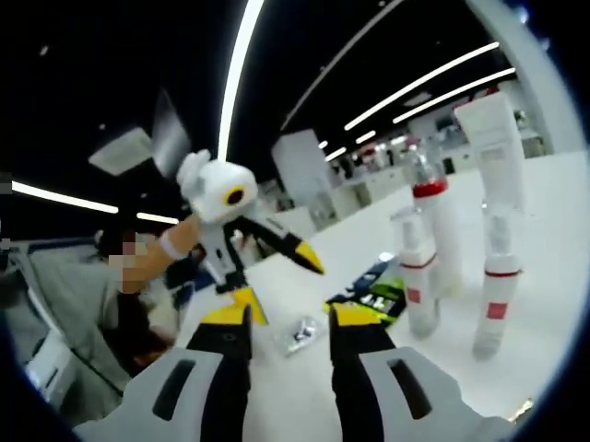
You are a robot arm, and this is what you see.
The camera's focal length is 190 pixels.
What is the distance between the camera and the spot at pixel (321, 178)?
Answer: 4.445 m.
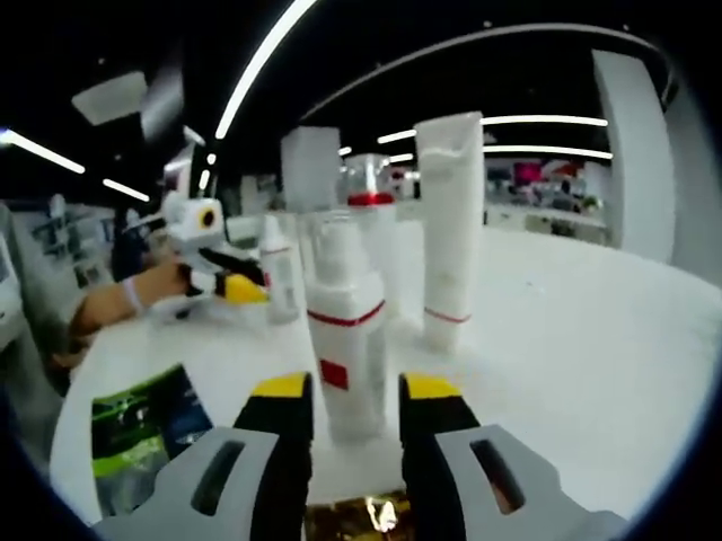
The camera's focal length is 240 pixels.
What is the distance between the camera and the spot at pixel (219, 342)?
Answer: 0.216 m.
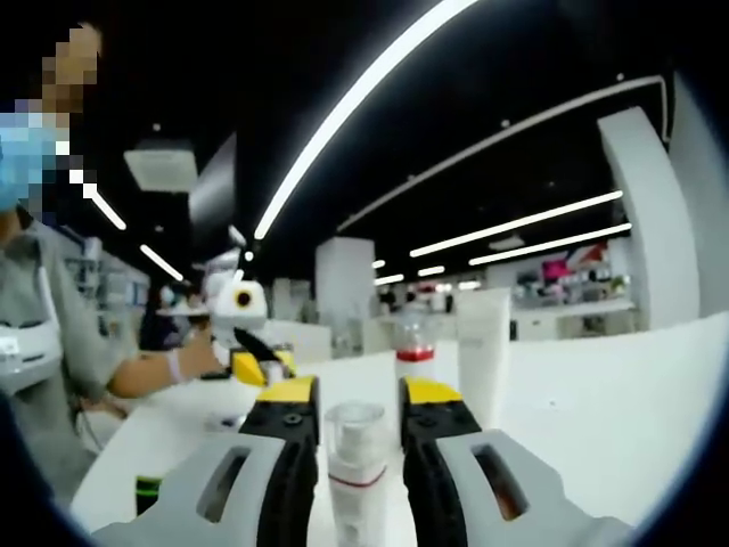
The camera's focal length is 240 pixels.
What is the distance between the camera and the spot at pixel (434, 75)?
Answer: 1.615 m.
